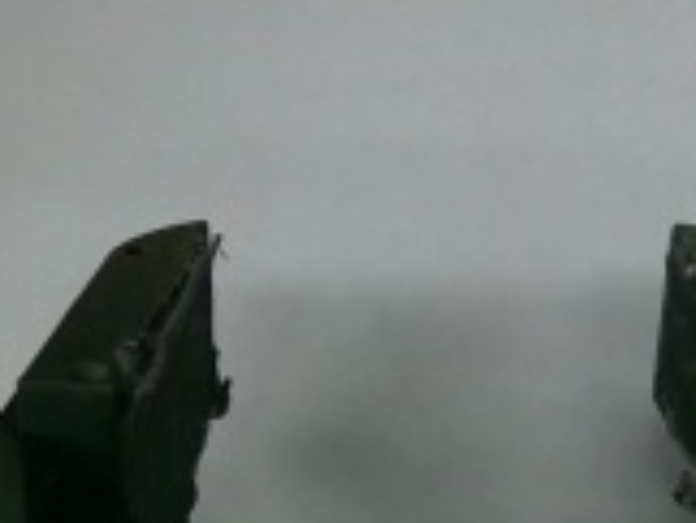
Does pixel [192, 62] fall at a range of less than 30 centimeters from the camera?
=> yes
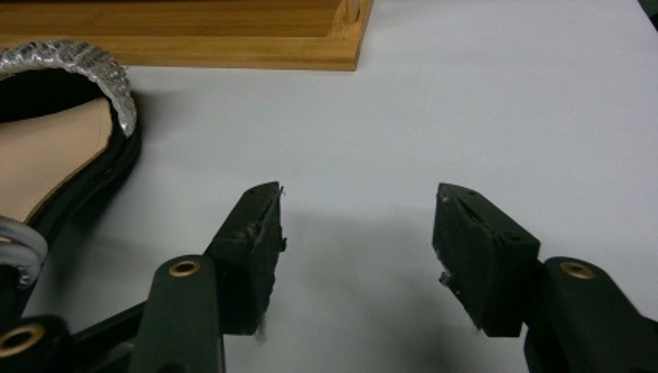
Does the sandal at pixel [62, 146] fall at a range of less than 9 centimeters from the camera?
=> no
